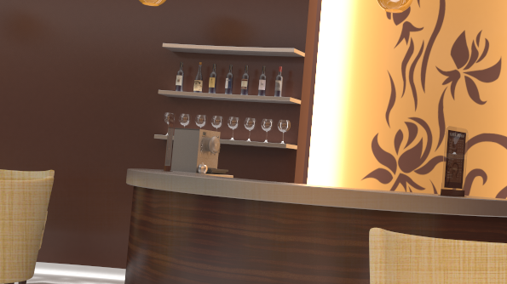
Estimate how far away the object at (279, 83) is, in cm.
698.0
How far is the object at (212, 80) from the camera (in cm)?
716.5
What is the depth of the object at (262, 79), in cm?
703.1
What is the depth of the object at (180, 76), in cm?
721.3
